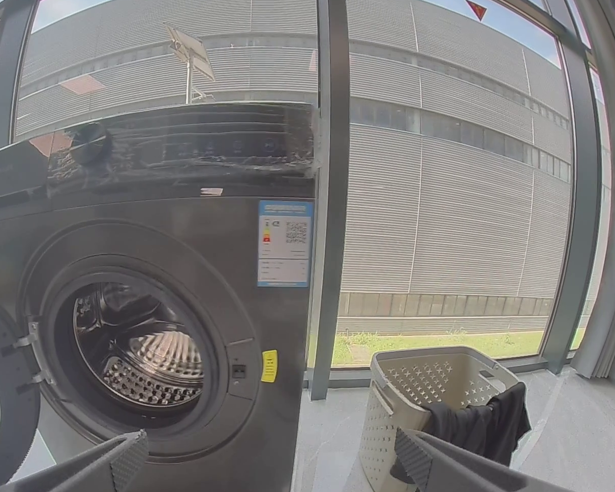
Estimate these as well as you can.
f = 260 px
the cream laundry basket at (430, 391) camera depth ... 28.1 in
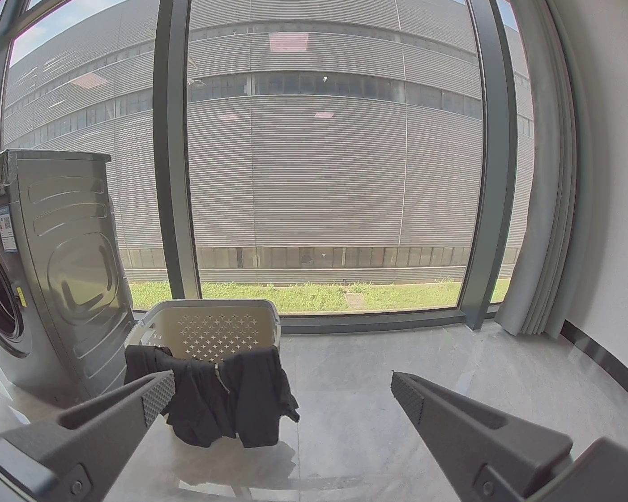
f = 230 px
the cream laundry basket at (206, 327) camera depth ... 25.9 in
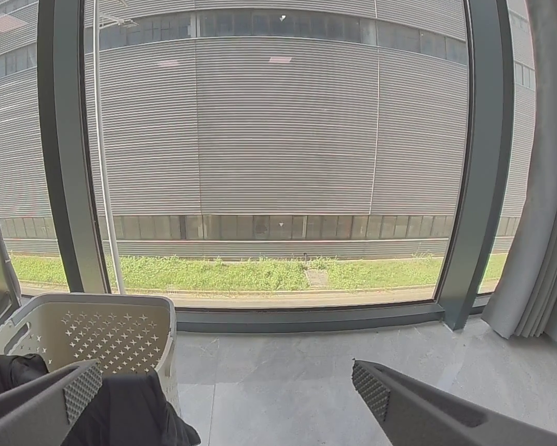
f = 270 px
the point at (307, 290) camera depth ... 40.1 in
